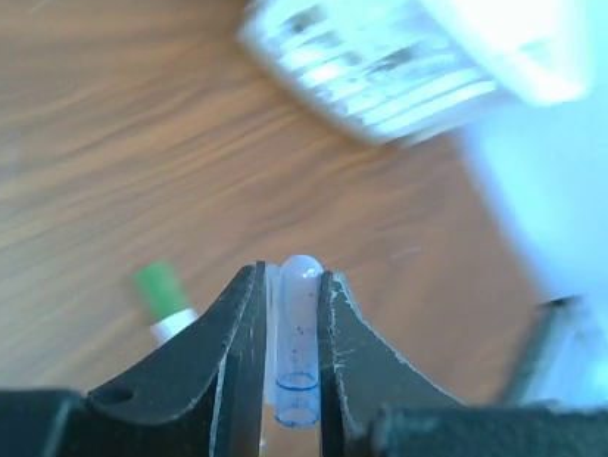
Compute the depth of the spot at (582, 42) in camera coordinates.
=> 631 millimeters.
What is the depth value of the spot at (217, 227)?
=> 377 millimeters.
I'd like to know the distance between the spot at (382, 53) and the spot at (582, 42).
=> 343 millimeters.
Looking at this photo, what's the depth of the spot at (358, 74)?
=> 449 millimeters.
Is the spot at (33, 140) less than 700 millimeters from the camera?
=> Yes.
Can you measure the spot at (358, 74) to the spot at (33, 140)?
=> 247 millimeters.
